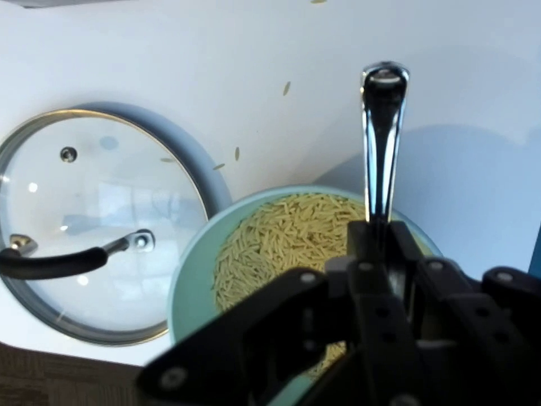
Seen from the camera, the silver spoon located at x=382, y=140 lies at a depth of 6 in.
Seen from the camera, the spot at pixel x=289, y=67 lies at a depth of 10 in.
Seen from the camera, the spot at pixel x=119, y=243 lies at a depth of 10 in.
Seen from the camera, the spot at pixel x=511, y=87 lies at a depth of 9 in.
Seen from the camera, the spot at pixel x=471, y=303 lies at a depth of 4 in.
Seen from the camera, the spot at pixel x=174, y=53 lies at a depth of 10 in.
